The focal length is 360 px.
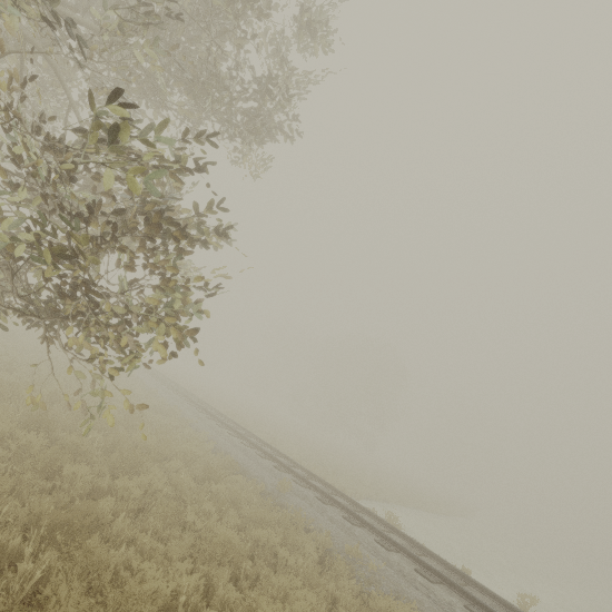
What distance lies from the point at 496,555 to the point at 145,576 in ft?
90.6

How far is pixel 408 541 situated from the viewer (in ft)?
35.5

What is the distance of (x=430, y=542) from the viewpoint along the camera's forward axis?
17364 millimetres

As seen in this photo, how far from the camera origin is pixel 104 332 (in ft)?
15.9

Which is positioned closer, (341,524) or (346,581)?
(346,581)

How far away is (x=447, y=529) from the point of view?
2437 cm

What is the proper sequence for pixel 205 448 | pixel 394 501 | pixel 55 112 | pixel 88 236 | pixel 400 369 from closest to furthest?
pixel 88 236, pixel 55 112, pixel 205 448, pixel 394 501, pixel 400 369

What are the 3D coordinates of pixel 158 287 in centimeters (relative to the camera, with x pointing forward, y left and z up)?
(467, 197, 23)

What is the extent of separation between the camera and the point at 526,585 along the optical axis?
61.1 ft

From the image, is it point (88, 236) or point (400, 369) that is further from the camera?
point (400, 369)

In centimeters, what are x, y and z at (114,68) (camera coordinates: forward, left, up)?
(527, 286, 352)

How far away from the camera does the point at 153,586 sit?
4.25 m

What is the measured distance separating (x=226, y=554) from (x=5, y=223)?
5.69 metres

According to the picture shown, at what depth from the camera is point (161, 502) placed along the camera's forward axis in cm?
702

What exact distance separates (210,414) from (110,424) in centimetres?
1464

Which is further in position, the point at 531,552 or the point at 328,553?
the point at 531,552

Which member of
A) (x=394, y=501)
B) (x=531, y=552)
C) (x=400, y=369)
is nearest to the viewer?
(x=394, y=501)

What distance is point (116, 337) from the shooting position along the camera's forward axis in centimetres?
503
